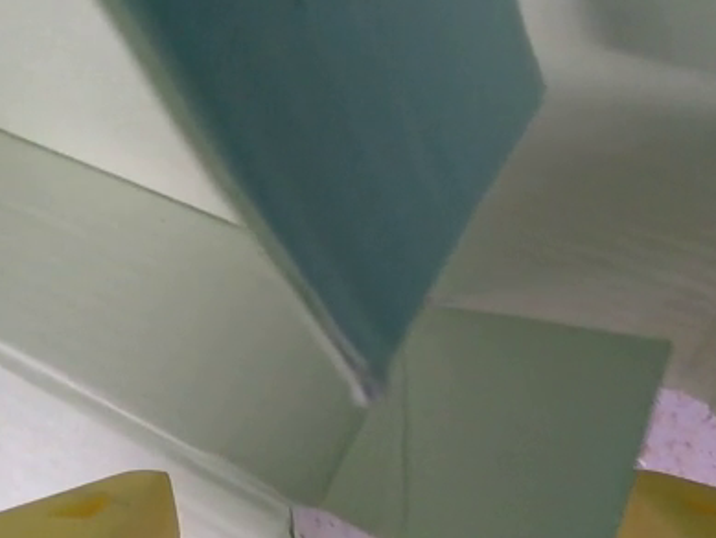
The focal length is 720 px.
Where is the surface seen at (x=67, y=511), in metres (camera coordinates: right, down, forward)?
(-0.032, 0.027, 0.081)

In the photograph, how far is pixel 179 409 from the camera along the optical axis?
0.415 feet

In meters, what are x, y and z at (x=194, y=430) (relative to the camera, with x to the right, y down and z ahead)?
(-0.028, 0.027, 0.125)

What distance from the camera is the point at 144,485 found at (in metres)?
0.09

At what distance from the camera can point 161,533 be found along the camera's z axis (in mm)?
92

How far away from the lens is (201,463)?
12.3 centimetres

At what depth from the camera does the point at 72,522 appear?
79 mm

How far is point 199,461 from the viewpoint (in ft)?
0.40

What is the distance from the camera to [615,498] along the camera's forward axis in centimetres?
8.3

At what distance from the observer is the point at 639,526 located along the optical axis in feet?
0.27

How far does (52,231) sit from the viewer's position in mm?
144

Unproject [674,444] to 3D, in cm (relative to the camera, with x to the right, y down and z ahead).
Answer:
(7.2, 4.0, 16.2)
